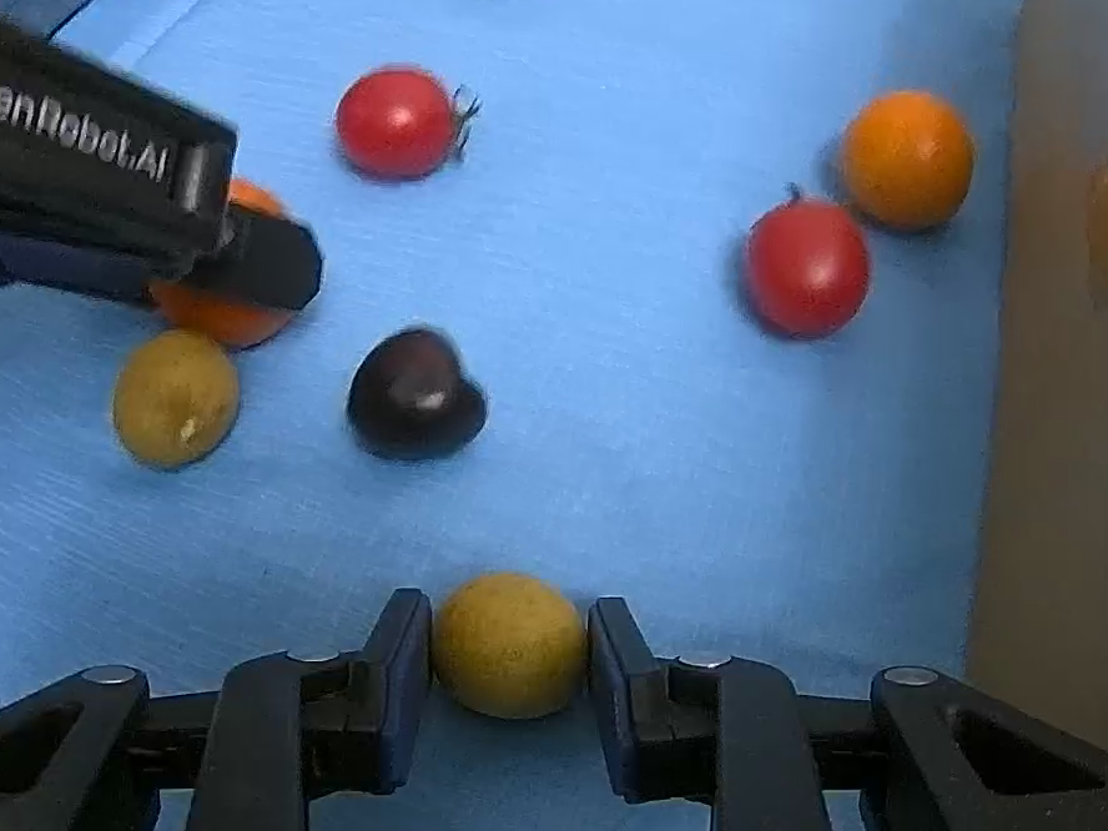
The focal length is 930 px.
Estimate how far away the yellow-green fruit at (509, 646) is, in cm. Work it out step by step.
Real size ≈ 2.2 cm
Edge pixels: (509, 573), (509, 718)
Apparent size = 718 - 573 = 145 px
Distance from the camera = focal length * real size / apparent size = 930 * 2.2 / 145 = 14.1 cm
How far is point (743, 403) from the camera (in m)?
0.207
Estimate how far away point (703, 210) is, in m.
0.244
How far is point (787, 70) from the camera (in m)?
0.278
